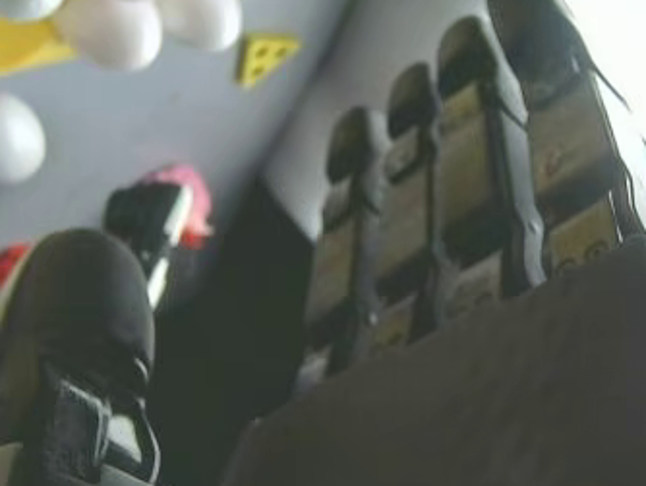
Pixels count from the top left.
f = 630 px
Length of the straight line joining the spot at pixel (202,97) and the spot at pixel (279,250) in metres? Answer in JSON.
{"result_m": 0.329}

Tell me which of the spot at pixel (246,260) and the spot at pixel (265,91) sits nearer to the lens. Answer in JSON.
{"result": "spot at pixel (265,91)"}

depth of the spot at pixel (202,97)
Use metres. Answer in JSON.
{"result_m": 0.491}

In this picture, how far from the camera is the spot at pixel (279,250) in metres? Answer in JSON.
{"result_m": 0.795}

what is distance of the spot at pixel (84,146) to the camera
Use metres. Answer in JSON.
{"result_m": 0.451}

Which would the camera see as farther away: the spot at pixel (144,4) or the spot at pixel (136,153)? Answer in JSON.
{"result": "spot at pixel (136,153)"}

